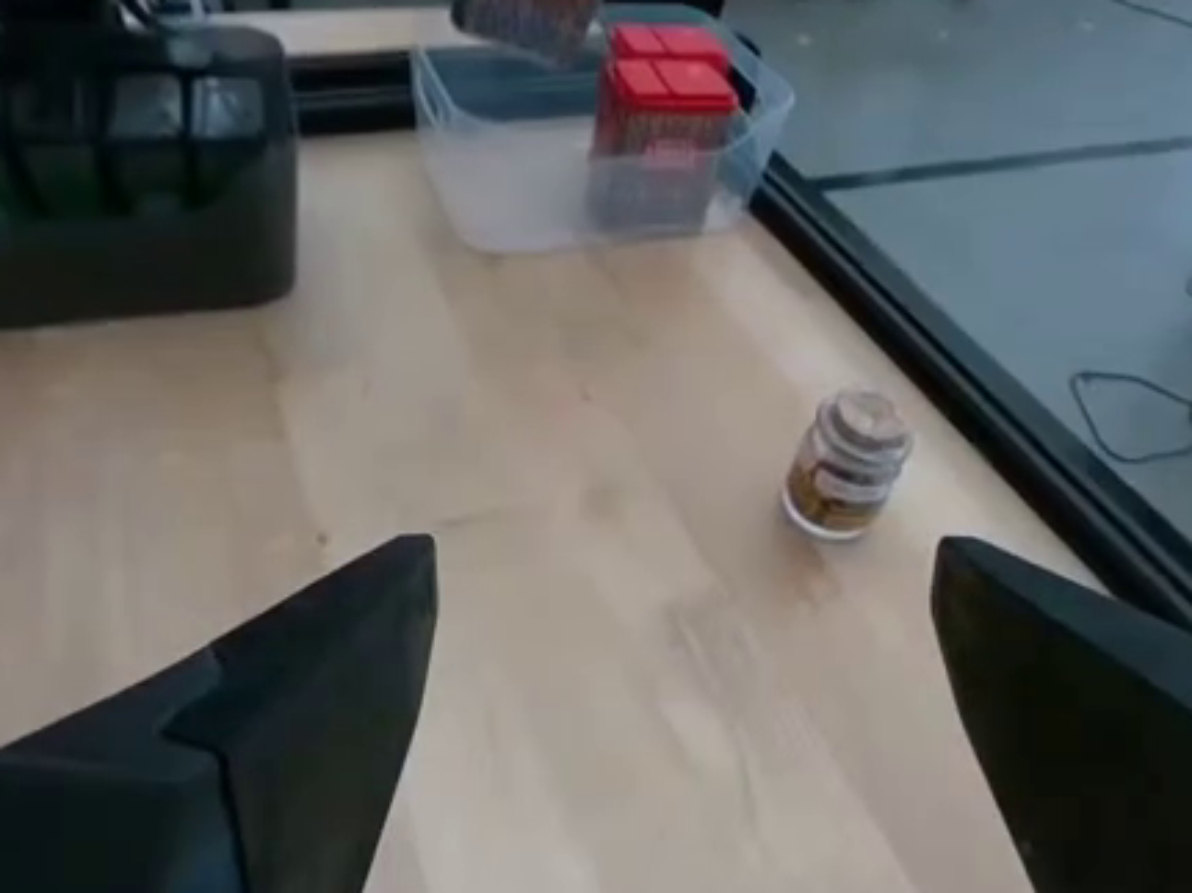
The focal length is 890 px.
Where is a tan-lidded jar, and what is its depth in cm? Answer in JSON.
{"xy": [855, 446], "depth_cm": 34.7}
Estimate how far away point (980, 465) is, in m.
0.425
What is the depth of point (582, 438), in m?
0.400
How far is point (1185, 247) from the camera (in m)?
2.446
